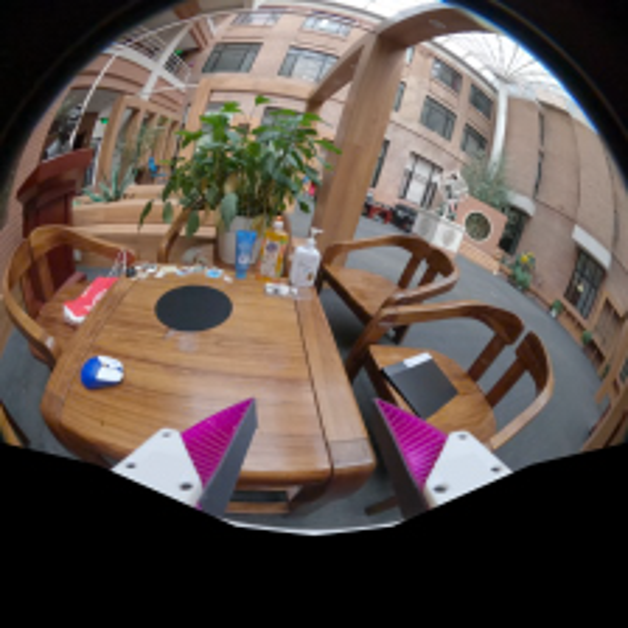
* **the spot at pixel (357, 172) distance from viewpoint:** 157.9 centimeters
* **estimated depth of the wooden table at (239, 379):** 44.7 centimeters
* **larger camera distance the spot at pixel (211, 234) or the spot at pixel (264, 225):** The spot at pixel (211, 234)
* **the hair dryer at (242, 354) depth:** Hair dryer not visible
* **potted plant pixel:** (248, 169)
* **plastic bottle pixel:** (301, 259)
